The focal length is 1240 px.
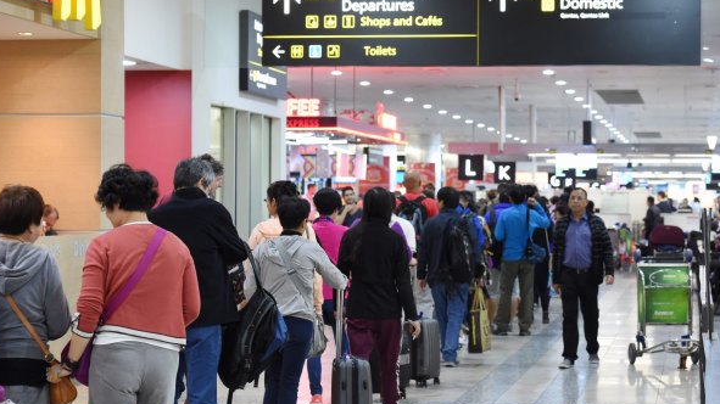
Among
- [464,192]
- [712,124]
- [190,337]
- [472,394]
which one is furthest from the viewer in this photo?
[712,124]

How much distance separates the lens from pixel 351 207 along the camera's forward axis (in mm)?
13062

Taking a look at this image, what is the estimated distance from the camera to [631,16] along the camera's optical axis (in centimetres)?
1142

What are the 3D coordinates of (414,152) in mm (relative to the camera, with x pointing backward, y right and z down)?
(-48879, 2155, -1939)

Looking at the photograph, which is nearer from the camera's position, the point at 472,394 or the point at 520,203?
the point at 472,394

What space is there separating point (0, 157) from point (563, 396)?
5180 mm

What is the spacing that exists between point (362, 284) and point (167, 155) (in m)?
5.55

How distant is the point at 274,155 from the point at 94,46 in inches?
228

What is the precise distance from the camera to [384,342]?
26.4ft

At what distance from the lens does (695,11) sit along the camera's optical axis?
1136 centimetres

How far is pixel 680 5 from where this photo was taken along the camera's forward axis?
37.5 ft

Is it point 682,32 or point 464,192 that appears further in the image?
point 464,192

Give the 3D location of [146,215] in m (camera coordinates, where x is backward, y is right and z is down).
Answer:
(-5.55, -0.95, 0.06)

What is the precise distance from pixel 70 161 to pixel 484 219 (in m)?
5.91

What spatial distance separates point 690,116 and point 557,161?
4.85 metres

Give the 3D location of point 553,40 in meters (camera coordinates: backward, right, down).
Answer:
(-11.54, 1.80, -1.50)

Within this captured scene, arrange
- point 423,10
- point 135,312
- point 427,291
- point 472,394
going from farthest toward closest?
point 427,291 → point 423,10 → point 472,394 → point 135,312

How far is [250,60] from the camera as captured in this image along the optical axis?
14455mm

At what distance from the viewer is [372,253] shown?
8062 mm

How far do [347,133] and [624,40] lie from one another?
12.6 m

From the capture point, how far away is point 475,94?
31.5 m

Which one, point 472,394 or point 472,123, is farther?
point 472,123

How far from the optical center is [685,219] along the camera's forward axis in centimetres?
2817
